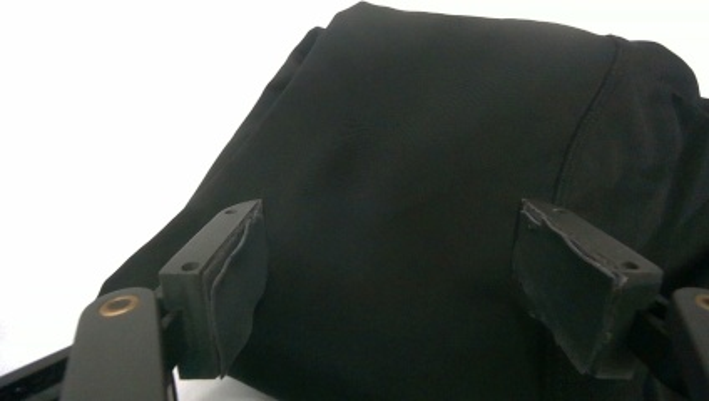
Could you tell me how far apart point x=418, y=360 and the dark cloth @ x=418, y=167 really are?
about 7.6 cm
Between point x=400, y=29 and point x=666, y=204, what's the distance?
about 14.6 cm
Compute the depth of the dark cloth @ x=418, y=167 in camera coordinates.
about 15.3 cm
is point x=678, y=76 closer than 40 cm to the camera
yes
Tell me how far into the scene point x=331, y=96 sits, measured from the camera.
about 17.2 cm
